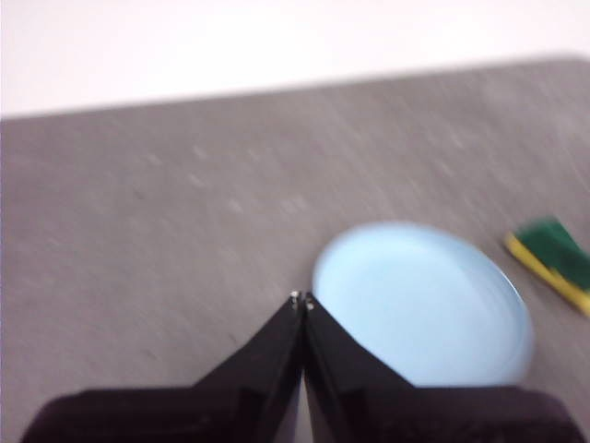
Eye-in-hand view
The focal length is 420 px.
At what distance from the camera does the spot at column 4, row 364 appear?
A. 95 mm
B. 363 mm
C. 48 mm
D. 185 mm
B
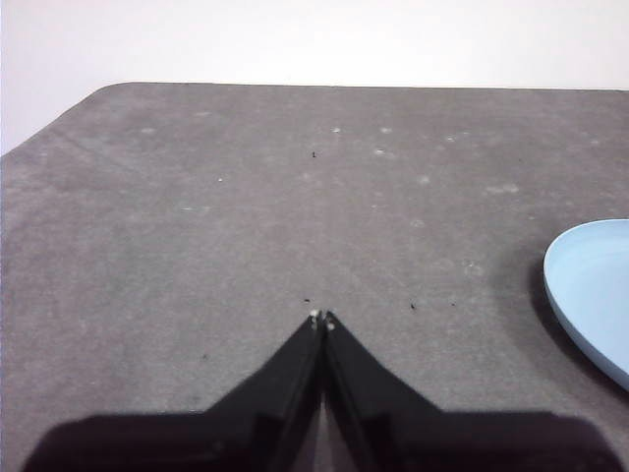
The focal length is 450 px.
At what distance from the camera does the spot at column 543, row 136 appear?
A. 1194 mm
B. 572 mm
B
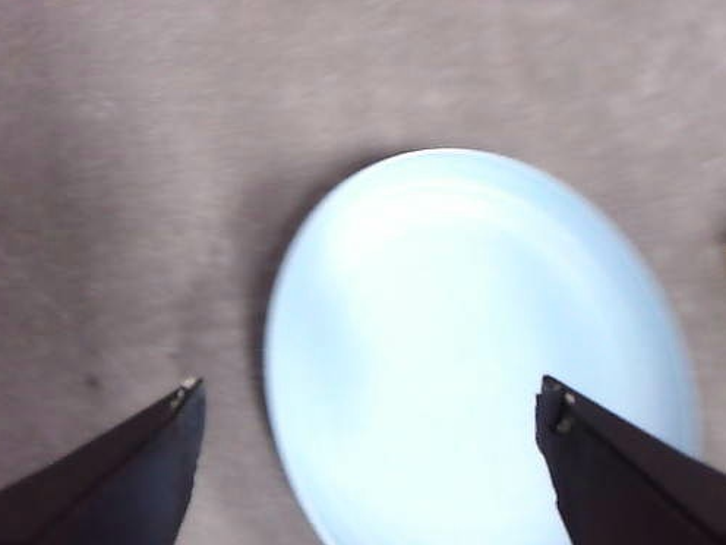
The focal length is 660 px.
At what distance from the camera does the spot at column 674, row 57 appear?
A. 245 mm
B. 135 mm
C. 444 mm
C
